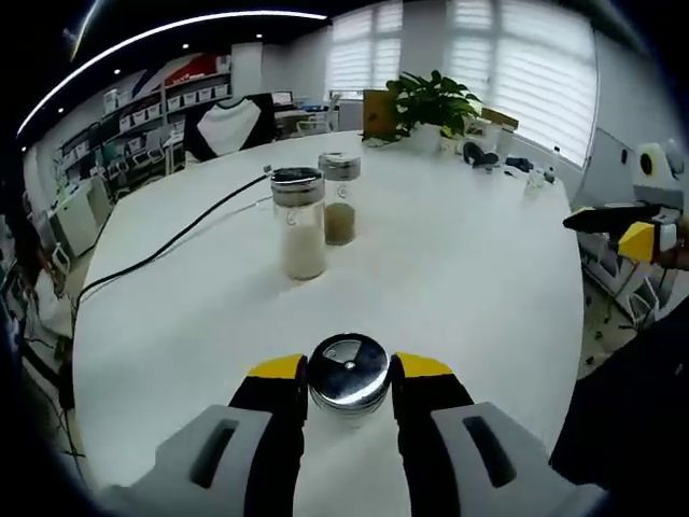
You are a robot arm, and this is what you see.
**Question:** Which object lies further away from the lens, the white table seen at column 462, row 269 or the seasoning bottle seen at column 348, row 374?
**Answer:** the white table

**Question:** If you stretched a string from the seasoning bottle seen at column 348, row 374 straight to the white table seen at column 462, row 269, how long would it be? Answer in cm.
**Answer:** 25.7 cm

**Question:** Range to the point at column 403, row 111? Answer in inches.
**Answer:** 29.6 in

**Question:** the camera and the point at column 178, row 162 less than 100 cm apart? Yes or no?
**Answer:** no

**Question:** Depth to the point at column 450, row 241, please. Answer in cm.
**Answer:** 34.6 cm

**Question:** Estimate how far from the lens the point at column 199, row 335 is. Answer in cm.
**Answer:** 19.3 cm

